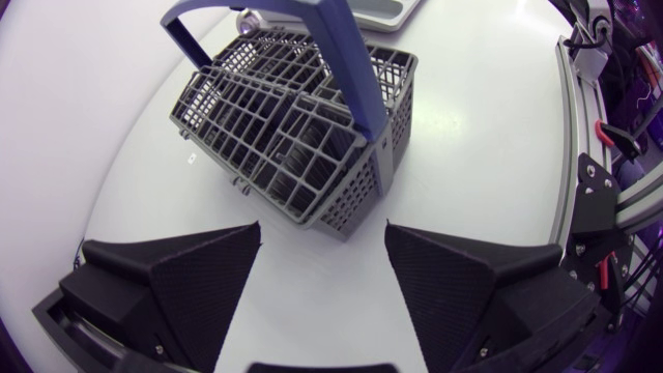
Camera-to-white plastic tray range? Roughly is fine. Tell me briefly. About 14 inches from the camera.
